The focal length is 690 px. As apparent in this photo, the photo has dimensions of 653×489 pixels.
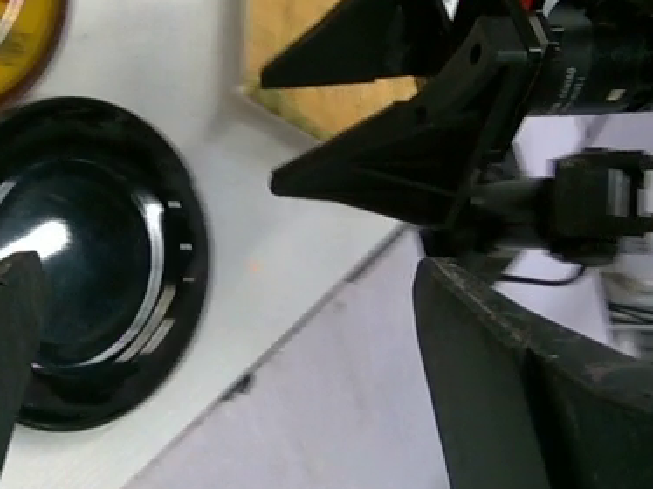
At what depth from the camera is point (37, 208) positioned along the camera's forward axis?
11.67 inches

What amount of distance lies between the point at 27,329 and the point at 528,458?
9.8cm

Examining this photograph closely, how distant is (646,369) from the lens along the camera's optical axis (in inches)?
3.61

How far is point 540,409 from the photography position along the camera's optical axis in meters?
0.09

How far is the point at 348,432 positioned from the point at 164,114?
255 millimetres

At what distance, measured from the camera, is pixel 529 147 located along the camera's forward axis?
2.403 ft

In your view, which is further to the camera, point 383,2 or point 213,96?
point 213,96

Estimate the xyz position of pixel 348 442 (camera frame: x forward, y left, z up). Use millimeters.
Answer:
(485, -14, -135)

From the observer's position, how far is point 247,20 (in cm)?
37.7

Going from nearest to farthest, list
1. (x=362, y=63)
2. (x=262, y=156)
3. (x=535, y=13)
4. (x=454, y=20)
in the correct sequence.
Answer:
(x=535, y=13)
(x=454, y=20)
(x=362, y=63)
(x=262, y=156)

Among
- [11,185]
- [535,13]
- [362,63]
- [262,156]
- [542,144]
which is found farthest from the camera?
[542,144]

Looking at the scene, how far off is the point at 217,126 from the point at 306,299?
130 millimetres

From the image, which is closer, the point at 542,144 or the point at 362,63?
the point at 362,63

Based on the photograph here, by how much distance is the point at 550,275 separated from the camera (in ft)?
2.53

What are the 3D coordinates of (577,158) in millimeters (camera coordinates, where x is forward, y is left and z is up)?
(555, -194, 68)

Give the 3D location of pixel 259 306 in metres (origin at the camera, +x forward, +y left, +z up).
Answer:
(0.418, 0.041, -0.037)

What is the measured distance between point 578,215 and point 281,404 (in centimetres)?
27.3

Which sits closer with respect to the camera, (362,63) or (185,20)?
(362,63)

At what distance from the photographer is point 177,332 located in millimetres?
345

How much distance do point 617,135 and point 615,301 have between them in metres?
0.21

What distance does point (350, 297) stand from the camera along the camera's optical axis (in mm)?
488

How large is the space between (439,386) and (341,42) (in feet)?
0.74

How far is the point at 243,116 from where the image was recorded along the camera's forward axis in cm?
40.8
